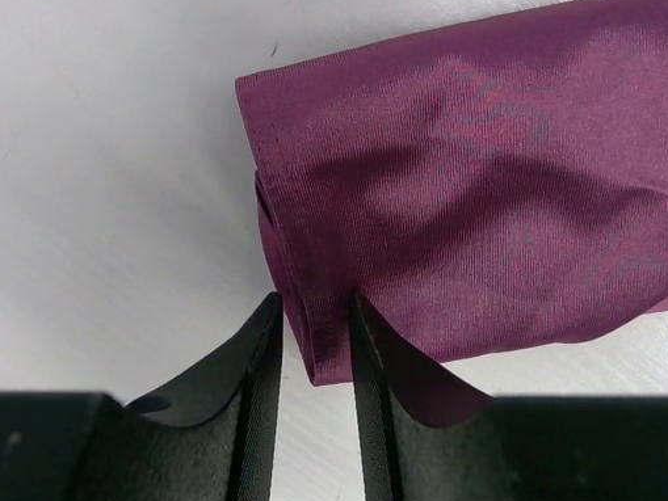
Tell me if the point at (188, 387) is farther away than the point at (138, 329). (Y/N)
N

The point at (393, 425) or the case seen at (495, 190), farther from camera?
the case seen at (495, 190)

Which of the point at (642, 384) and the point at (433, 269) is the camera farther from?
the point at (642, 384)

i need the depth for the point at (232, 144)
143 mm

